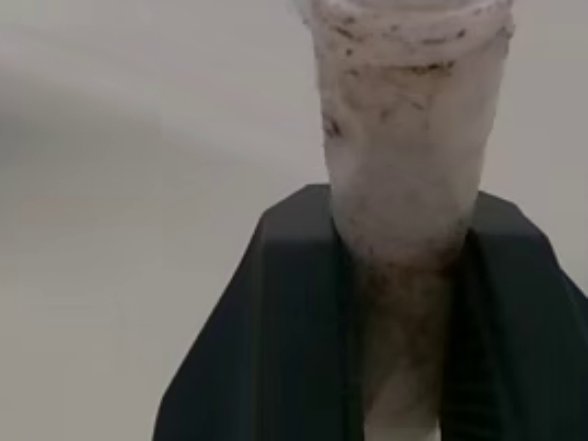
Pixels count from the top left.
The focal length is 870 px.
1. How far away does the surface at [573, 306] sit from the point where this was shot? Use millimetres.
Approximately 71 millimetres.
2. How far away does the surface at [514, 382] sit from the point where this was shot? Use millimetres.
Approximately 64 millimetres.
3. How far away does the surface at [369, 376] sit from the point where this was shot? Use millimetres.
Approximately 83 millimetres.
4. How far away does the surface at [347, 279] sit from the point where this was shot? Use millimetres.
Approximately 79 millimetres.
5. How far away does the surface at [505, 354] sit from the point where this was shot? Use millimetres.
Approximately 66 millimetres.
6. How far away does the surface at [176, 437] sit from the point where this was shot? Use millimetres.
Approximately 64 millimetres.
